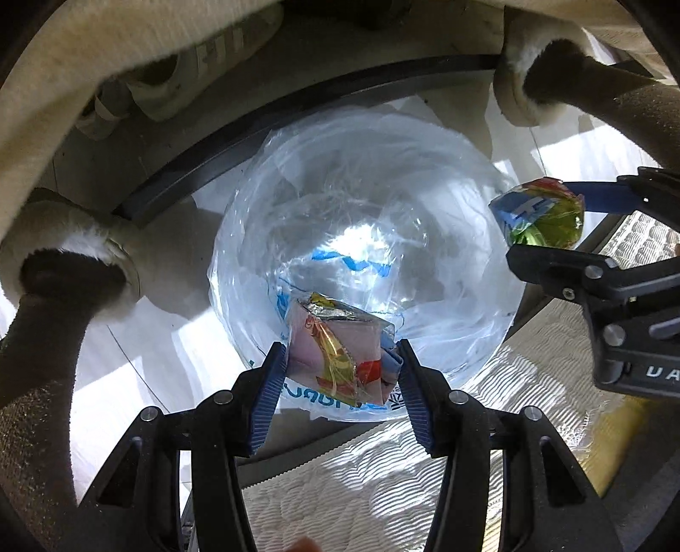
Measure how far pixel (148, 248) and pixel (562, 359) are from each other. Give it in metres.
0.430 m
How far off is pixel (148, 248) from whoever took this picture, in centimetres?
19.1 cm
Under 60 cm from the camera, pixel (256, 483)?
yes
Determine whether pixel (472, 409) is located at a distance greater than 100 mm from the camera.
no
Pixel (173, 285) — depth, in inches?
11.6 in
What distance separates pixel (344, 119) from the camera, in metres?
0.137 m
